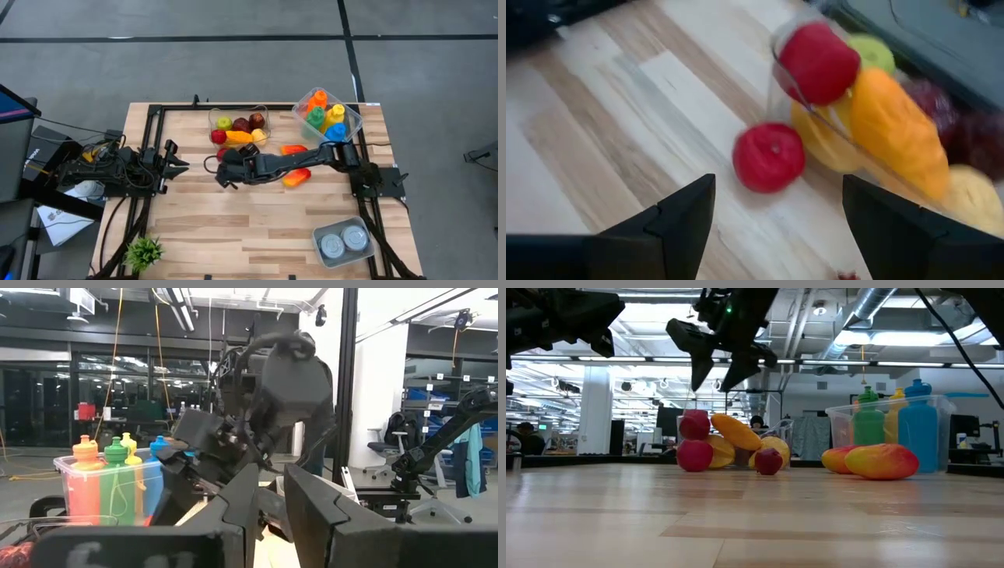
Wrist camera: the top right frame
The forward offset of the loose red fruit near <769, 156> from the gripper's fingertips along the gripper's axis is 9.6 centimeters.
